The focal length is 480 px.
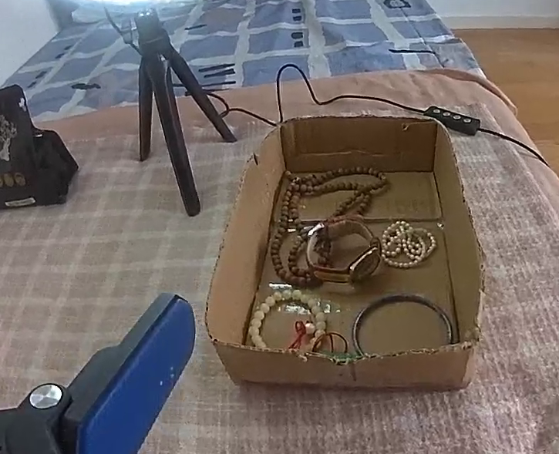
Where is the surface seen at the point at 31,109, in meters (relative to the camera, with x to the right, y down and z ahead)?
(-0.467, -0.191, 0.770)

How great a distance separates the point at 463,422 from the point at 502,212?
0.698 feet

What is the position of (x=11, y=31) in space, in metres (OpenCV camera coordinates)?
(-0.691, -0.437, 0.970)

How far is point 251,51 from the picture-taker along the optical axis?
835 mm

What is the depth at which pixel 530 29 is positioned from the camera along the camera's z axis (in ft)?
5.125

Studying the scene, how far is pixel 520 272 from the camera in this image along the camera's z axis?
35.1 centimetres

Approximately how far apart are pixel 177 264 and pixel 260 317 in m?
0.111

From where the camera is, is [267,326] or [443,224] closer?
[267,326]

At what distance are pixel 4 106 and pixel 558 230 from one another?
1.902 ft

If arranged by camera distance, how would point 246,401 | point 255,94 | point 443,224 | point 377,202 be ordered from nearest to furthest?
point 246,401, point 443,224, point 377,202, point 255,94

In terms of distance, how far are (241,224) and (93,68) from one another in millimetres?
676

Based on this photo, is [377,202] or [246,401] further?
[377,202]

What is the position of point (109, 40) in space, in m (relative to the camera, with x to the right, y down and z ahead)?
(-0.419, -0.414, 1.010)

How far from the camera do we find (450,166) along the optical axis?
0.382 m

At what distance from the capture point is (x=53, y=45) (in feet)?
3.614

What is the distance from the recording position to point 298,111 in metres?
0.600

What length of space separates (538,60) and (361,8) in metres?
0.790

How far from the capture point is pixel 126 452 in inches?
3.36

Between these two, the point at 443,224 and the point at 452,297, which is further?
the point at 443,224

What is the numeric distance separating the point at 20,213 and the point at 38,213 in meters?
0.032

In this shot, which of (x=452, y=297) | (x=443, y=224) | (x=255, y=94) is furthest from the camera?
(x=255, y=94)

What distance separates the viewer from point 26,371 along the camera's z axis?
13.86 inches

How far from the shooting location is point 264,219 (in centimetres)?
41.9
